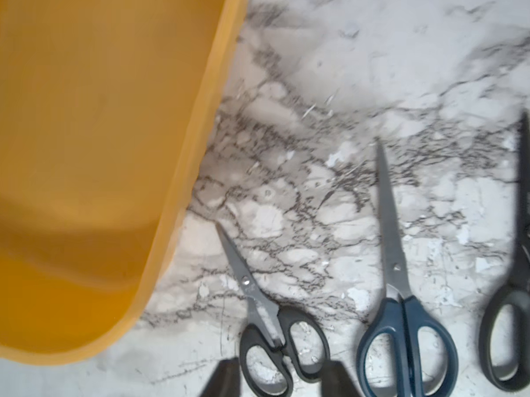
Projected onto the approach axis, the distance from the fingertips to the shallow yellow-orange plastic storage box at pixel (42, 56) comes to 14.5cm.
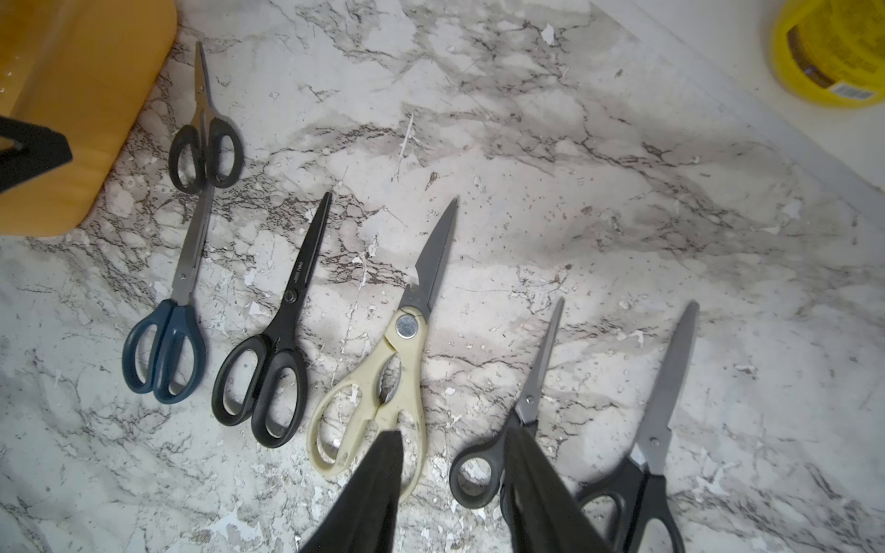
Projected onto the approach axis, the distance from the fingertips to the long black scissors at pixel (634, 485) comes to 5.0cm.
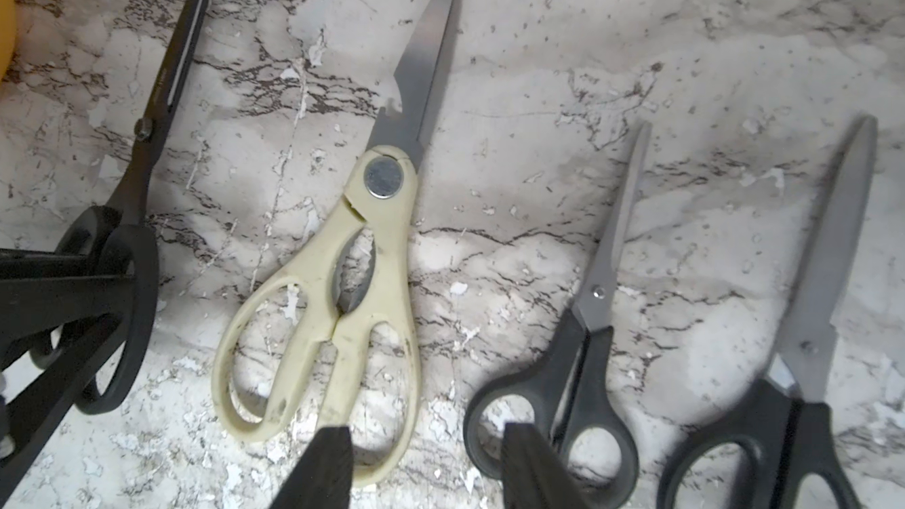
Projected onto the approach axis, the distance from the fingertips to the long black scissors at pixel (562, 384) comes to 6.0cm.
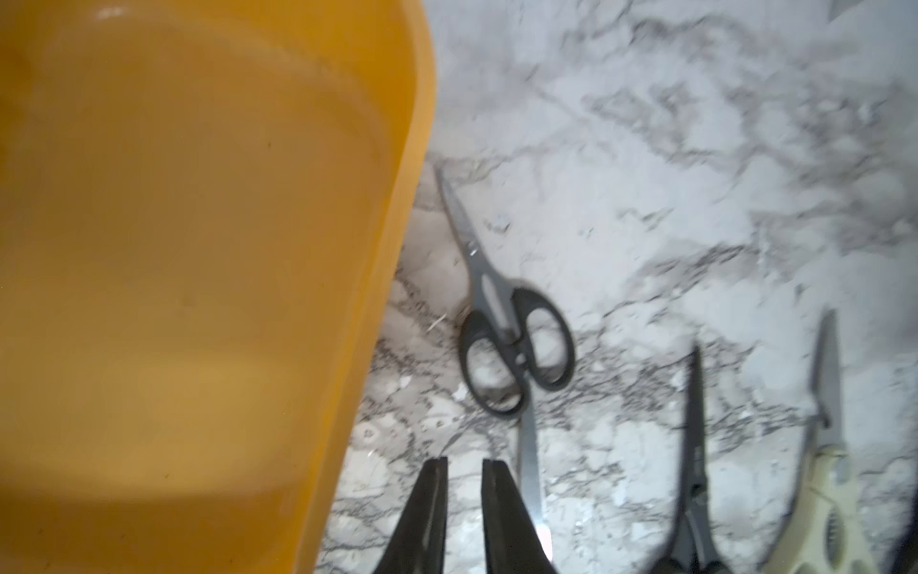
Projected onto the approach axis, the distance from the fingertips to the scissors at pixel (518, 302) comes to 8.0cm.
